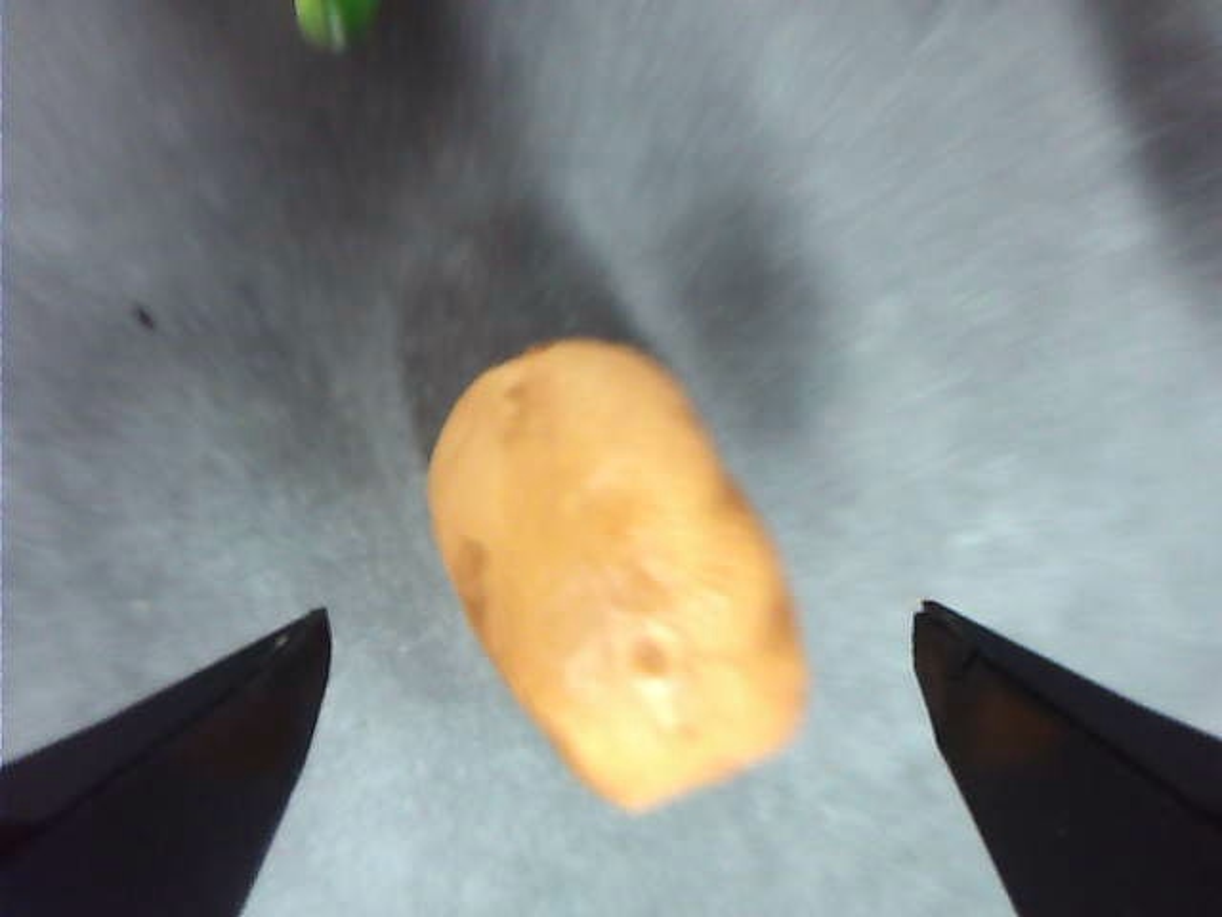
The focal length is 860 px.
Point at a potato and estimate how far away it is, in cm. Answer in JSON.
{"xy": [613, 564], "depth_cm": 14.2}
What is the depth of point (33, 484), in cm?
17.7
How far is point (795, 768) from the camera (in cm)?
21.3
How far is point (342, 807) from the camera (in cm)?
19.1
